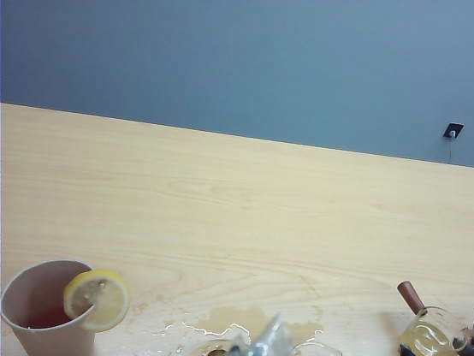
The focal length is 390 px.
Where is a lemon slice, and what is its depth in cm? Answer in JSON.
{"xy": [101, 288], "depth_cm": 33.2}
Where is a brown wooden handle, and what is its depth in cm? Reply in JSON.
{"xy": [405, 288], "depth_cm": 50.1}
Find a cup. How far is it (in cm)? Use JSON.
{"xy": [57, 346], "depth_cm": 32.5}
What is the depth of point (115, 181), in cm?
59.9
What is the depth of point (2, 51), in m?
1.604
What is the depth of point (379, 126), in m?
2.168
